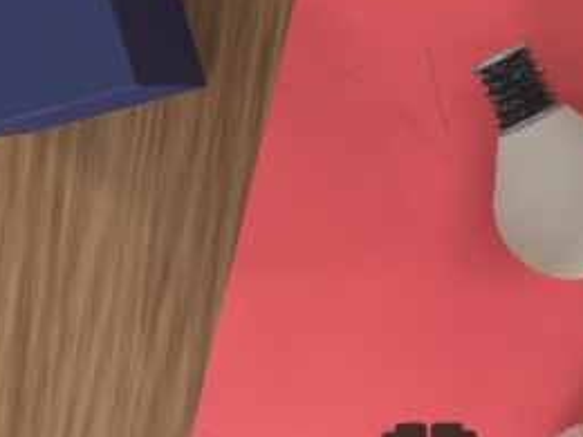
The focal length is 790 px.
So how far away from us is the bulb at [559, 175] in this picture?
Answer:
approximately 13.3 centimetres
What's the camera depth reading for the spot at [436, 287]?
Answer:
approximately 16.9 centimetres
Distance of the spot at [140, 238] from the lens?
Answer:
approximately 18.3 centimetres
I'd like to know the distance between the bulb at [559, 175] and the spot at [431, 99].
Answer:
approximately 3.8 centimetres
